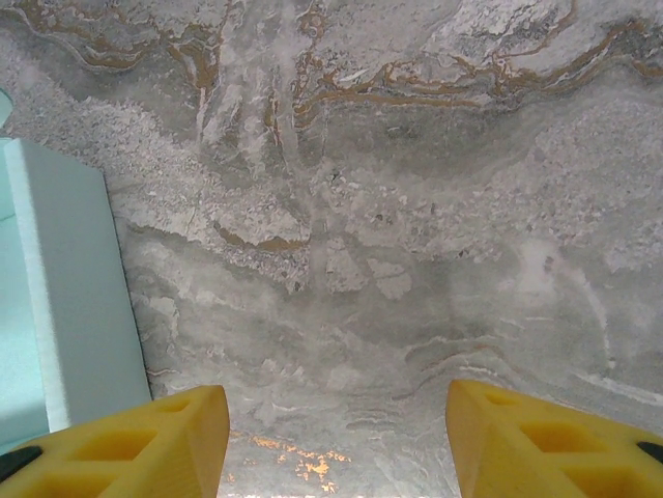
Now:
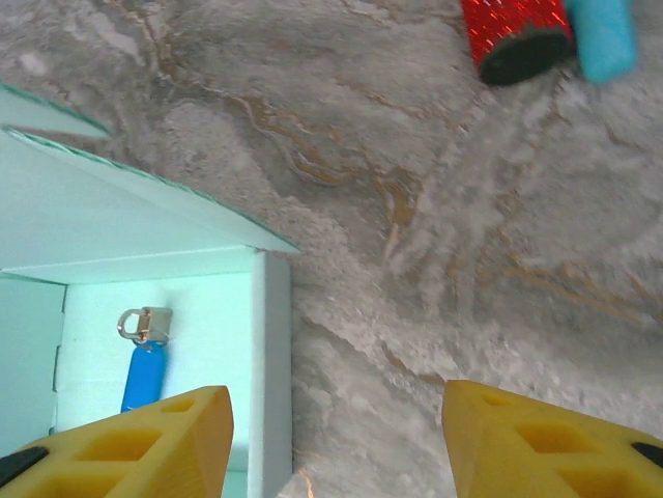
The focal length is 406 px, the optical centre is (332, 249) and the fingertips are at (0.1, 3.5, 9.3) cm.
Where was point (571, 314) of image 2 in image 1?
[403, 122]
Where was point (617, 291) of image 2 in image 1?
[447, 78]
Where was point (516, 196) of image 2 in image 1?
[320, 12]
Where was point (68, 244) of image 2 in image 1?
out of view
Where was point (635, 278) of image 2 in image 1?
[464, 59]
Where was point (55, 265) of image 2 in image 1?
out of view
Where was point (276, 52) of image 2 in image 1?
out of view
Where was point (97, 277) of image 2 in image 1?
out of view
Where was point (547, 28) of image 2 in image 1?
out of view
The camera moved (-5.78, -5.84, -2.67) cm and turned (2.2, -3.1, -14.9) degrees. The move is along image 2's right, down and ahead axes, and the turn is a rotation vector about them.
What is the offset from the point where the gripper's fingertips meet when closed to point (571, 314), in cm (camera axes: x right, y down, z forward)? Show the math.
Same point in image 1: (403, 122)
Lens distortion: small
Without the rotation = (403, 122) rotated by (-2.2, 3.1, 14.9) degrees = (453, 163)
Shift in y = 163 - 314 = -151 px
Pixels from centre = 163 - 249 = -86 px
Depth = (focal length * move down - pixels from centre * move ahead) / shift = (406 * (-5.84) - (-86) * (-2.67)) / (-151) = (-2371.04 - 229.62) / (-151) = -2600.66 / (-151) = 17.2 cm
Right of the camera = (x - centre x) * depth / focal length = (571 - 332) * 17.2 / 406 = 10.1 cm
Down from the camera = (y - centre y) * depth / focal length = (314 - 249) * 17.2 / 406 = 2.8 cm
Offset = (right, down, depth) - fingertips = (10.1, 2.8, 17.2) - (0.1, 3.5, 9.3) = (10.0, -0.7, 7.9) cm
If I closed now, would that point be between the fingertips? no
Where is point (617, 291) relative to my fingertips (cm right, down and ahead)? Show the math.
Same point in image 1: (447, 78)
Lens distortion: small
Without the rotation = (447, 78) rotated by (-2.2, 3.1, 14.9) degrees = (508, 131)
Shift in y = 131 - 291 = -160 px
Pixels from centre = 131 - 249 = -118 px
Depth = (focal length * move down - pixels from centre * move ahead) / shift = (406 * (-5.84) - (-118) * (-2.67)) / (-160) = (-2371.04 - 315.06) / (-160) = -2686.1 / (-160) = 16.8 cm
Right of the camera ≈ 12.0 cm
Down from the camera ≈ 1.7 cm
Offset = (right, down, depth) - fingertips = (12.0, 1.7, 16.8) - (0.1, 3.5, 9.3) = (11.9, -1.8, 7.5) cm
If I closed now, would that point be between the fingertips? no
